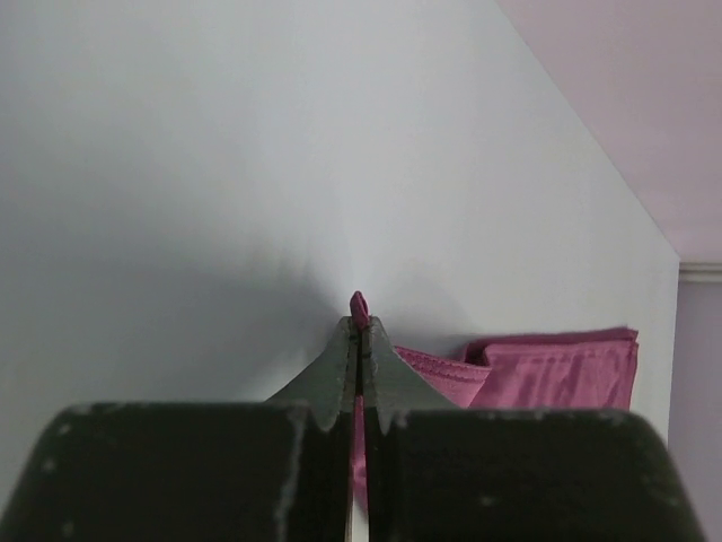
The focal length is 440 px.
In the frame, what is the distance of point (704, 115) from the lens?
12.05 inches

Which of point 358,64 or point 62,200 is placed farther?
point 358,64

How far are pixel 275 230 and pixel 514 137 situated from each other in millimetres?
171

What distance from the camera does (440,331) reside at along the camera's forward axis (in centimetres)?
19.8

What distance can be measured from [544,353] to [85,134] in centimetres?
27.7

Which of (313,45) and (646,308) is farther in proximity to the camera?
(646,308)

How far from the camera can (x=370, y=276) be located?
0.162 m

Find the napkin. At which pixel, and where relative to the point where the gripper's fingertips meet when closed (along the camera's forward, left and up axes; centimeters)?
(553, 373), offset (15.6, -13.3, -5.1)

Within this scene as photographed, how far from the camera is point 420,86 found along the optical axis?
0.588ft

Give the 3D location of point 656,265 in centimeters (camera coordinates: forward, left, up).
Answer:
(55.7, -37.1, 1.1)

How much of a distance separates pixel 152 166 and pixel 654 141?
14.95 inches

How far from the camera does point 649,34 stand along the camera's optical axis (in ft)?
0.778

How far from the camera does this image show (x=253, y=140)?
0.123 metres

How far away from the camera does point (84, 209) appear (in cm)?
9.4

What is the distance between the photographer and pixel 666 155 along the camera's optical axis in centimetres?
36.8

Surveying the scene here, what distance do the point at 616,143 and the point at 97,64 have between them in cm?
37.7

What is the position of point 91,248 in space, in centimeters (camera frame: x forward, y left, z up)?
(9.5, 6.0, 0.6)

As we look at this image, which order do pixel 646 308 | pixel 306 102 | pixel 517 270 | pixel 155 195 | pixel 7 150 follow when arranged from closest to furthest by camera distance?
1. pixel 7 150
2. pixel 155 195
3. pixel 306 102
4. pixel 517 270
5. pixel 646 308
